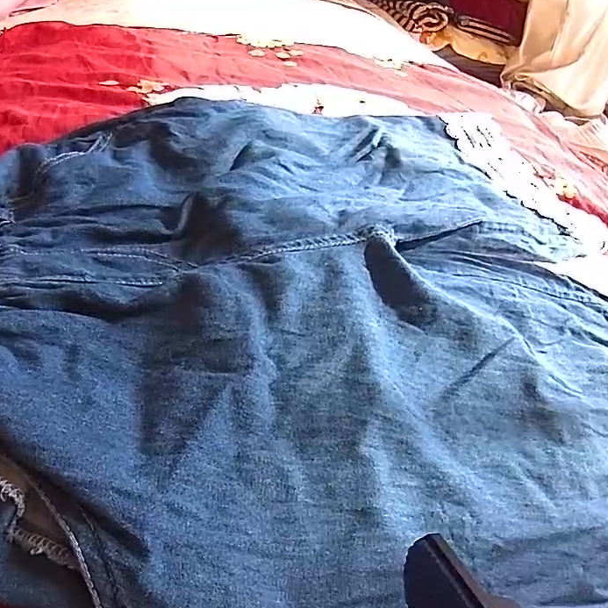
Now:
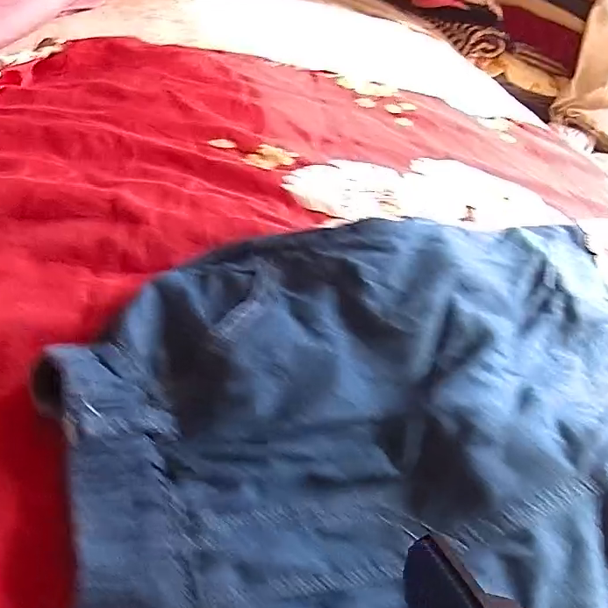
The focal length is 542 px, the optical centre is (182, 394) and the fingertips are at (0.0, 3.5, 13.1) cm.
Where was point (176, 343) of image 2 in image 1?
[24, 177]
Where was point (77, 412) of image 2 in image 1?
out of view
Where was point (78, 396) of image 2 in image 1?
out of view
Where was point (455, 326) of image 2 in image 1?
[248, 155]
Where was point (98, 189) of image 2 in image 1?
out of view
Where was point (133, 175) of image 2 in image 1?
[31, 103]
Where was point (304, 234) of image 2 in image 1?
[134, 113]
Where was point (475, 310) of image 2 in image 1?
[273, 147]
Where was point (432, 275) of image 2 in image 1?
[235, 127]
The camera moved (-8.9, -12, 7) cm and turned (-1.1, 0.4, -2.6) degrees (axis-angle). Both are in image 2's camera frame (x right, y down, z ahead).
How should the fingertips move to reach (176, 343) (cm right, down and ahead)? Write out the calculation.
Same point in image 1: (24, 177)
Lens distortion: too large to triangulate
Depth by eye: about 22.6 cm
Right of the camera = (x - centre x) * depth / focal length = (176 - 182) * 22.6 / 542 = -0.3 cm
Down from the camera = (y - centre y) * depth / focal length = (343 - 394) * 22.6 / 542 = -2.1 cm
Offset = (right, down, depth) - fingertips = (-0.3, -2.1, 22.6) - (0.0, 3.5, 13.1) = (-0.3, -5.6, 9.5) cm
Between the fingers? no
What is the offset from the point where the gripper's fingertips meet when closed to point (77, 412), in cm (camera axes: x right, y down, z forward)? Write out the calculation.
Same point in image 1: out of view, so can't triangulate
Depth by eye: about 18.8 cm
Right of the camera = (x - centre x) * depth / focal length = (77 - 182) * 18.8 / 542 = -3.6 cm
Down from the camera = (y - centre y) * depth / focal length = (412 - 394) * 18.8 / 542 = 0.6 cm
Offset = (right, down, depth) - fingertips = (-3.6, 0.6, 18.8) - (0.0, 3.5, 13.1) = (-3.6, -2.9, 5.7) cm
Between the fingers? no
